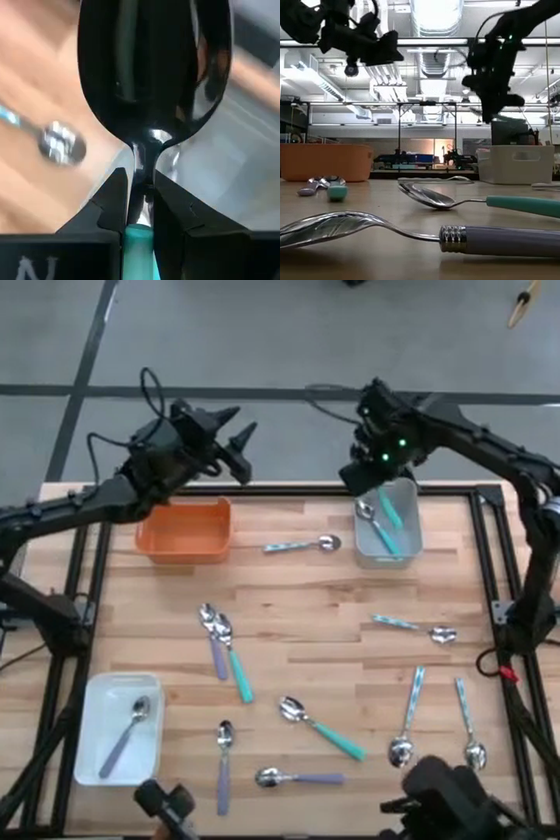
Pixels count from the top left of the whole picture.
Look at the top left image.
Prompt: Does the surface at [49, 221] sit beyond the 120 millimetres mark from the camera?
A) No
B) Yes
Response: B)

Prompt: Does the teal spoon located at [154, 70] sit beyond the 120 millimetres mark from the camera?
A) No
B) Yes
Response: A)

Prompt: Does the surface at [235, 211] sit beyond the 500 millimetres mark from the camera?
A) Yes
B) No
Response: B)

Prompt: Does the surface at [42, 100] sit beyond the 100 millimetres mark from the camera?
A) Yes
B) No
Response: A)

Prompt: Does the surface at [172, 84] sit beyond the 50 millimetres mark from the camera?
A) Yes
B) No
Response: A)

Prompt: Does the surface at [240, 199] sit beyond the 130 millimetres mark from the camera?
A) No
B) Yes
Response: B)

